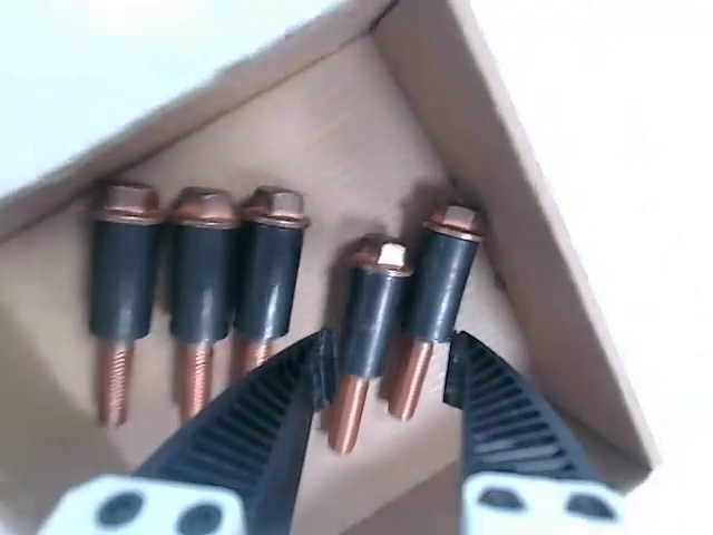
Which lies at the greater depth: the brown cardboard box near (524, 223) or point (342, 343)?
point (342, 343)
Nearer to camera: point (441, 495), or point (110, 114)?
point (110, 114)
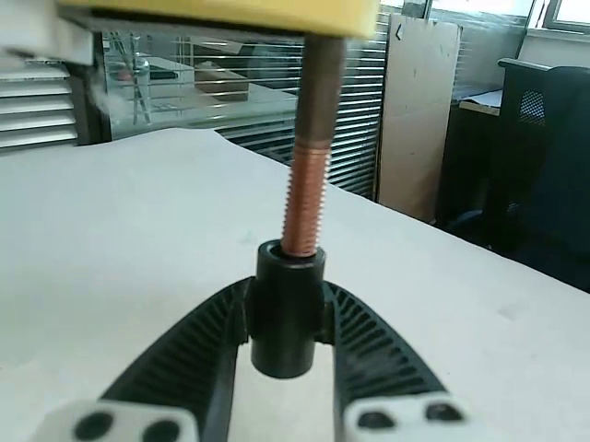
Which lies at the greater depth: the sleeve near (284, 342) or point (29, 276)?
point (29, 276)
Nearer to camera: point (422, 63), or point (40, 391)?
point (40, 391)
